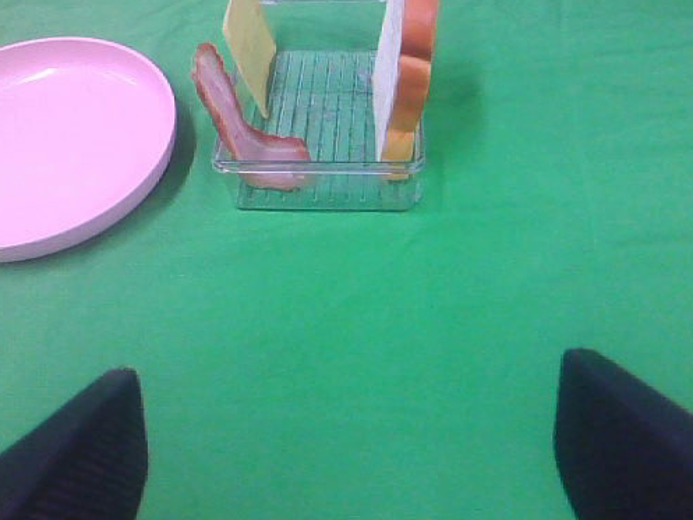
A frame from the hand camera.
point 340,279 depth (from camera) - 42.7 centimeters
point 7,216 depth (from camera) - 45.9 centimeters
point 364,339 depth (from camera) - 40.1 centimeters
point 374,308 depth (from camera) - 41.3 centimeters
